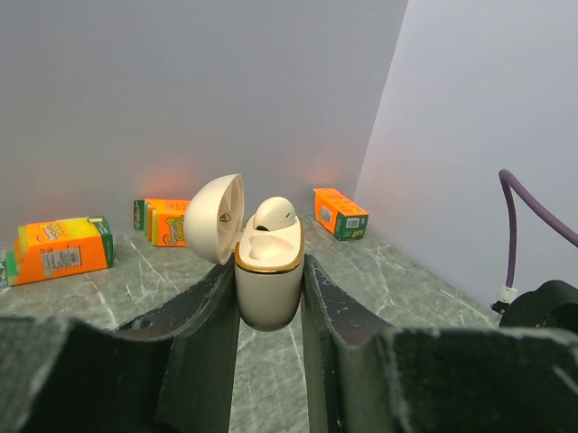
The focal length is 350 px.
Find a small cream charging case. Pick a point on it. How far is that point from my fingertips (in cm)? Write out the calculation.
Where the fingertips would meet: at (273, 260), depth ≈ 14.9 cm
Small cream charging case: at (269, 261), depth ≈ 11.4 cm
Forward = object depth - fingertip depth = 11.4 - 14.9 = -3.5 cm
Right of the fingertips ≈ 0.0 cm
Down from the fingertips ≈ -0.4 cm
Total distance = √(forward² + right² + down²) = √((-3.5)² + 0.0² + (-0.4)²) = 3.5 cm
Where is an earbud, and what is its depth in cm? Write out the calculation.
Location: (275, 212)
Opposite edges: (256, 213), (294, 213)
Apparent size = 294 - 256 = 38 px
Real size ≈ 1.5 cm
Depth = focal length × real size / apparent size = 350 × 1.5 / 38 = 13.8 cm
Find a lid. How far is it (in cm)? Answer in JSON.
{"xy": [213, 216], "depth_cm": 11.1}
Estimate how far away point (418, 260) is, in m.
0.868
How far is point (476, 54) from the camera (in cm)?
69.8
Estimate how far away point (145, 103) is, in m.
0.627
